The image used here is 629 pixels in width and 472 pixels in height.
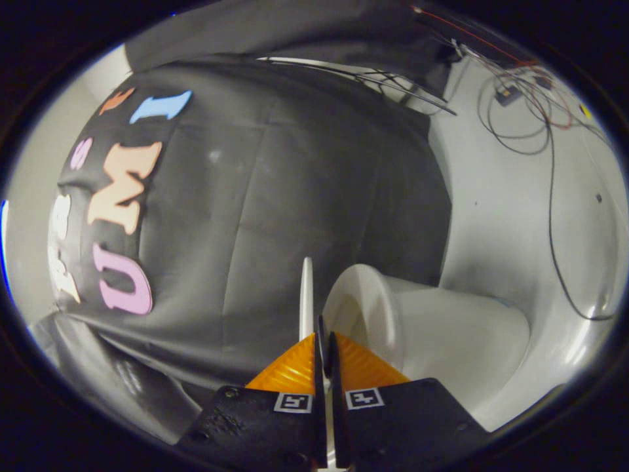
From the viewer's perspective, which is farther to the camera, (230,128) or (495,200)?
(230,128)

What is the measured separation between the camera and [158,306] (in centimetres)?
55.6

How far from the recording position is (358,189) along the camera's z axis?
529 millimetres

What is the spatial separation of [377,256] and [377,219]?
116 millimetres

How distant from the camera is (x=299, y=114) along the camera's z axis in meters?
0.494

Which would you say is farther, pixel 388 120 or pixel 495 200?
pixel 388 120

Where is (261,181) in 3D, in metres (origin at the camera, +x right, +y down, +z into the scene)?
(-0.140, -0.161, 0.522)

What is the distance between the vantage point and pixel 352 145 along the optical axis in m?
0.512

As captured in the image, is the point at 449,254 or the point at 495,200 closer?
the point at 495,200

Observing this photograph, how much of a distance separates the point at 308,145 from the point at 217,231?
36.1 centimetres

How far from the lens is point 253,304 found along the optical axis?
0.557 meters

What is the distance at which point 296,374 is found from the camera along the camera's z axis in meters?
0.084

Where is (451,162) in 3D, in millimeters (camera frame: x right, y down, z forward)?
(470, -297, 578)

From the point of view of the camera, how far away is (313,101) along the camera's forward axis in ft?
1.604

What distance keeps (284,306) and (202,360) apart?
0.432m

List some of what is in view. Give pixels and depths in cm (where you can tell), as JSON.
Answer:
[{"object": "black cloth wall", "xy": [267, 196], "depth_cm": 52.7}, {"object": "pale floor", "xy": [489, 196], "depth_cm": 43.0}, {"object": "toilet lid", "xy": [306, 295]}, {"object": "toilet bowl", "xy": [424, 328]}]

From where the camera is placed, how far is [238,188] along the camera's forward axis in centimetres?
52.5

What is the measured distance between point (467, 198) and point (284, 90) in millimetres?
676
